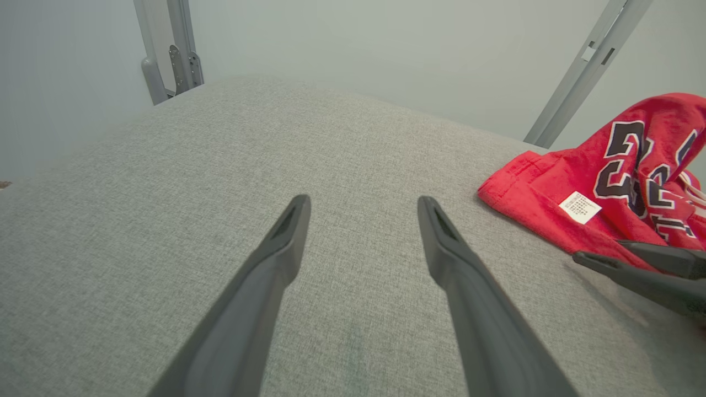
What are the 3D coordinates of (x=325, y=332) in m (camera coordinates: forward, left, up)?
(0.158, 0.015, -0.085)

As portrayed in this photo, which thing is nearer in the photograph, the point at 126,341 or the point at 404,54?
the point at 126,341

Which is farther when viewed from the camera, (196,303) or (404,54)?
(404,54)

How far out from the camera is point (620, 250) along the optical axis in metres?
0.209

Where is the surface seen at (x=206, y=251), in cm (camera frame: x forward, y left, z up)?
(18.2, 9.9, -4.3)

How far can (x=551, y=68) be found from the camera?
0.580 m

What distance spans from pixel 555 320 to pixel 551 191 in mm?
136

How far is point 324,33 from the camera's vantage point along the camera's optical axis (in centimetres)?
67.0

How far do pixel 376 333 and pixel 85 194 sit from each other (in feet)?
0.796

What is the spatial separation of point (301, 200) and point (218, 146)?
0.672 feet

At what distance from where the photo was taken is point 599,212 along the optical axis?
246 mm

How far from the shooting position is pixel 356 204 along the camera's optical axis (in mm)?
230

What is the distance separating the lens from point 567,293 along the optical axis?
0.196m

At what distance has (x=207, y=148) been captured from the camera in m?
0.261

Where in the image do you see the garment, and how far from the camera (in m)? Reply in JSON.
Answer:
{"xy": [540, 181], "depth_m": 0.271}

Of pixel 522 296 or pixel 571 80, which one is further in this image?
pixel 571 80

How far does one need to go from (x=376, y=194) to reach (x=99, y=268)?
204mm

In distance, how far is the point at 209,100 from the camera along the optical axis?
0.344 m
